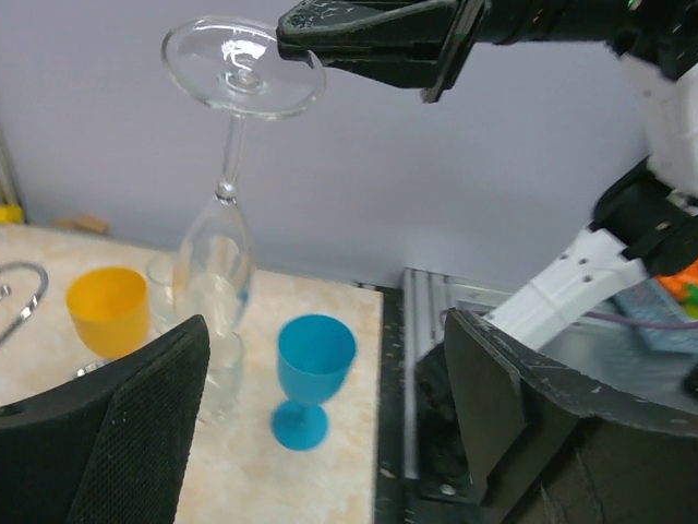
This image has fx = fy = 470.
- the depth at the point at [628, 330] (centimeters)? Number only.
= 84.8
- Camera distance of the point at [292, 340] (centimeters)? Number only.
= 51.2
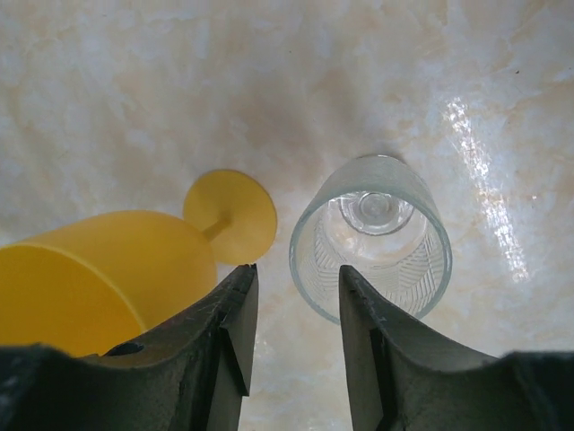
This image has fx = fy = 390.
- the depth at the point at [397, 231] (centimeters)? Number only.
= 26.8
- Camera distance of the point at [256, 165] (centimeters)? Number only.
= 28.1
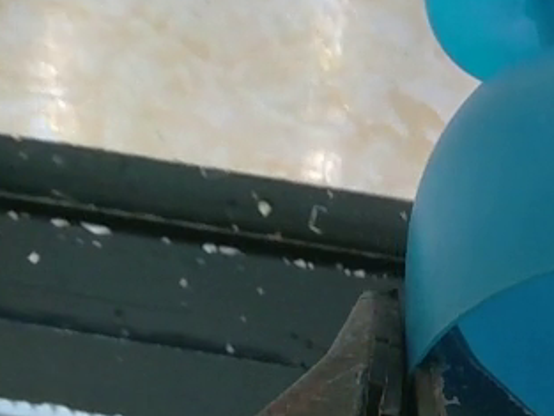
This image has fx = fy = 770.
- the depth at the point at [282, 238] (centimeters)? Number only.
= 39.0
- Camera distance of the point at [477, 257] (centimeters)? Number only.
= 10.8
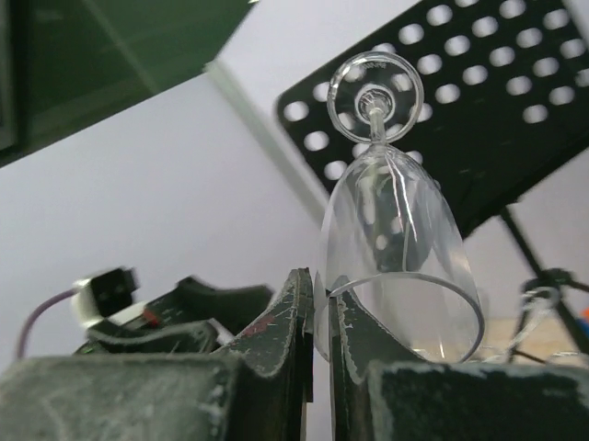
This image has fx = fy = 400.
- the depth at the point at [189, 21] (centimeters)? Number only.
= 205.2
- Camera distance of the point at [533, 308] (centimeters)? Number only.
= 44.0
